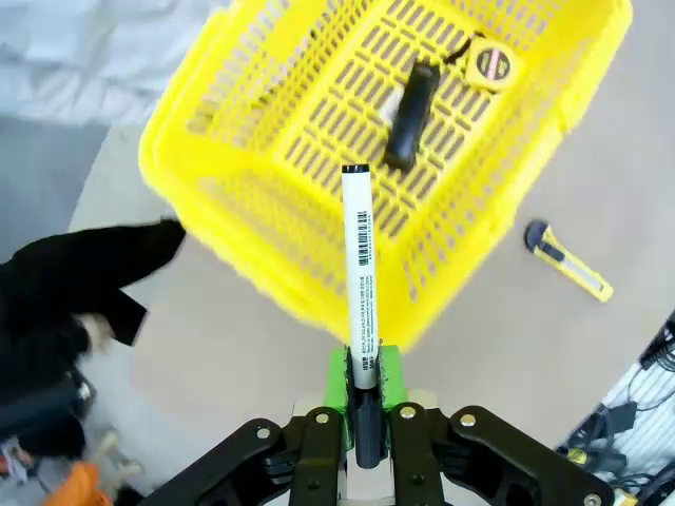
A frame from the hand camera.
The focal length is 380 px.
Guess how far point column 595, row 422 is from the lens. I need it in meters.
0.541m.
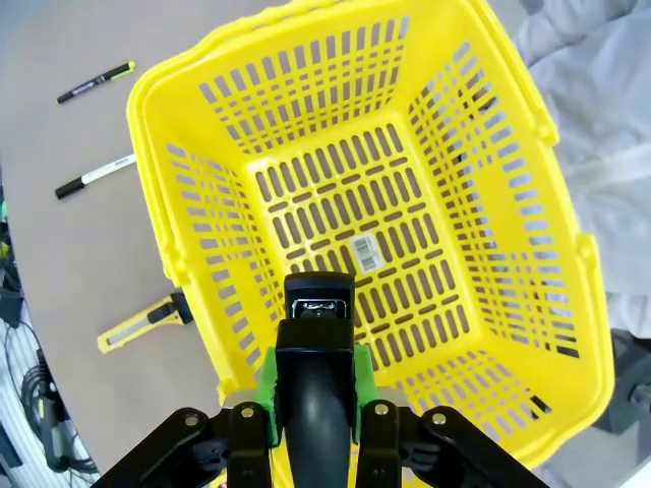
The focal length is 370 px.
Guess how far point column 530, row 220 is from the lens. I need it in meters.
0.247m.
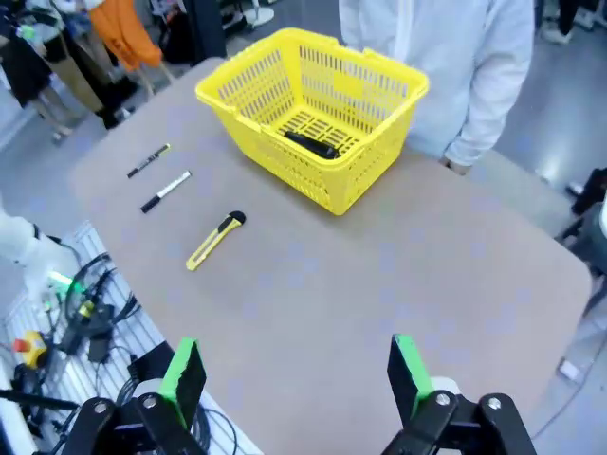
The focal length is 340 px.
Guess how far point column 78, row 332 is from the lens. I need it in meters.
0.705m.
